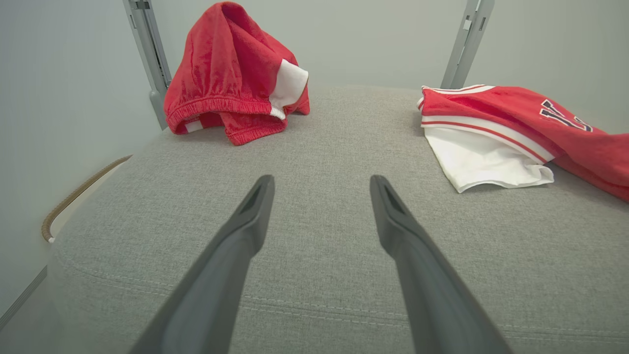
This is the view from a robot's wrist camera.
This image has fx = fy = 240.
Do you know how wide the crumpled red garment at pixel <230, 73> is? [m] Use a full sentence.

The crumpled red garment at pixel <230, 73> measures 0.153m across.

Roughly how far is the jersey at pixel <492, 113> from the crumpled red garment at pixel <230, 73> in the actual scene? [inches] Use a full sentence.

The direct distance between the jersey at pixel <492, 113> and the crumpled red garment at pixel <230, 73> works out to 12.4in.

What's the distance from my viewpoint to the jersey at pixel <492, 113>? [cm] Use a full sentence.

Along the camera's viewing axis, the jersey at pixel <492, 113> is 28.9cm out.

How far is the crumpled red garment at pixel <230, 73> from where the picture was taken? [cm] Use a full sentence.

The distance from the camera to the crumpled red garment at pixel <230, 73> is 26.8cm.

